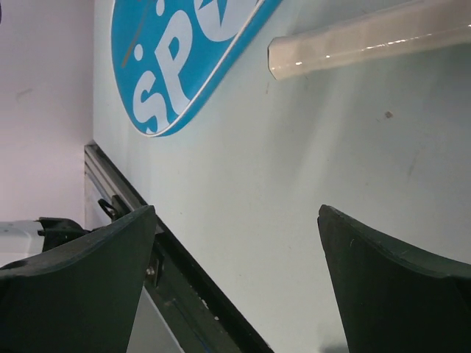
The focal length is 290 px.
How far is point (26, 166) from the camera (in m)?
0.629
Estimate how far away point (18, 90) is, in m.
0.555
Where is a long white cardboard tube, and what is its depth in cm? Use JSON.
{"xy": [424, 25], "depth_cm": 14.2}
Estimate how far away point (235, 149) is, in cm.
28.6
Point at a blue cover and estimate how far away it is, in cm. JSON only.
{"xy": [175, 48], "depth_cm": 31.7}
